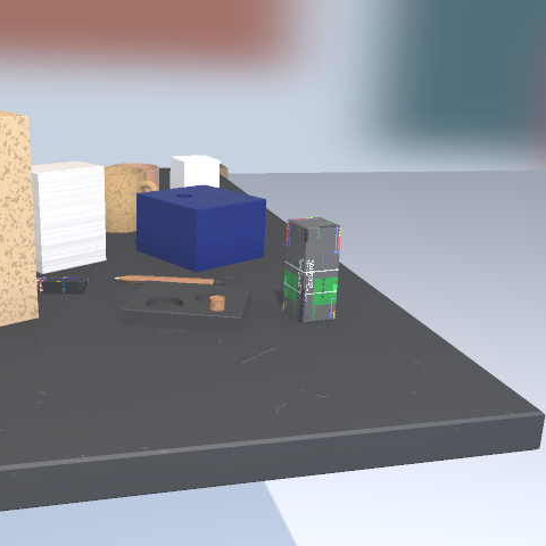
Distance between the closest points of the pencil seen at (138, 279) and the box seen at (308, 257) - 3 inches
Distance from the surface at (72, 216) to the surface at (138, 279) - 4 inches
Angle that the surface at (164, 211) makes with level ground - 90°
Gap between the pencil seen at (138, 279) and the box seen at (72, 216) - 3 inches
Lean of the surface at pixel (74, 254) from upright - 0°
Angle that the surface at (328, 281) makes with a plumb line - 0°
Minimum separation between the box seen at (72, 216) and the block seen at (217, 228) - 2 inches
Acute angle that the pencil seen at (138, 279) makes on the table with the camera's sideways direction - 1°
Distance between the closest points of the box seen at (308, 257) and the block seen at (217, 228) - 6 inches
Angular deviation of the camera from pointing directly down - 73°
